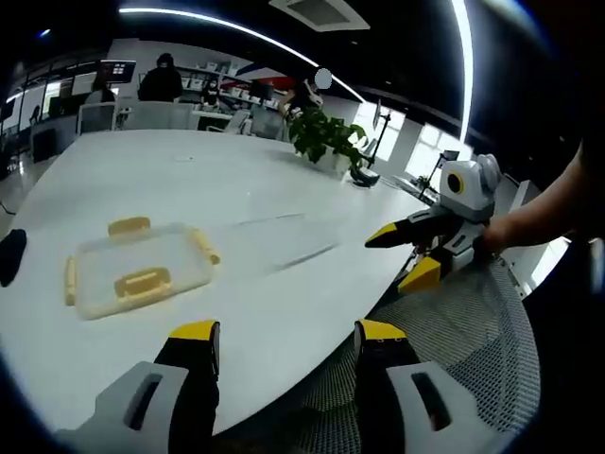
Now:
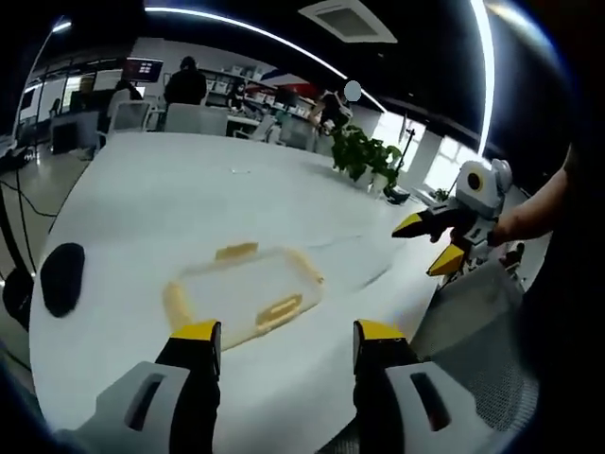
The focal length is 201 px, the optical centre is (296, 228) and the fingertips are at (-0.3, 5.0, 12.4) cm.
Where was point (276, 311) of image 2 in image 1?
[132, 283]
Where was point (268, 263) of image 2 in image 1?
[165, 240]
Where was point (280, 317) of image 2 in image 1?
[145, 292]
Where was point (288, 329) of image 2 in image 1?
[161, 307]
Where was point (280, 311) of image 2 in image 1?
[138, 284]
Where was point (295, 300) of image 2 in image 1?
[158, 274]
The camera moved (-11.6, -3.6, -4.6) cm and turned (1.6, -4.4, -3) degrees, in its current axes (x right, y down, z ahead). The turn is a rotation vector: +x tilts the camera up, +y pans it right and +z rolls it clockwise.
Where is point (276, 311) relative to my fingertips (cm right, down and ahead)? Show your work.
Same point in image 1: (132, 283)
Lens distortion: too large to triangulate
Depth ≈ 18.3 cm
Right of the camera ≈ -2.0 cm
Down from the camera ≈ 8.0 cm
Offset = (right, down, depth) - fingertips = (-2.0, 8.0, 18.3) - (-0.3, 5.0, 12.4) = (-1.7, 3.0, 5.9) cm
Would the fingertips close on that exact spot? no
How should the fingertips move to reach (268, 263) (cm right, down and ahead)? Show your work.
Same point in image 1: (165, 240)
Lens distortion: too large to triangulate
Depth ≈ 28.1 cm
Right of the camera = (x - centre x) × depth / focal length = (268 - 296) × 28.1 / 201 = -3.9 cm
Down from the camera = (y - centre y) × depth / focal length = (263 - 228) × 28.1 / 201 = 4.9 cm
Offset = (right, down, depth) - fingertips = (-3.9, 4.9, 28.1) - (-0.3, 5.0, 12.4) = (-3.6, -0.1, 15.7) cm
Would the fingertips close on that exact spot? no
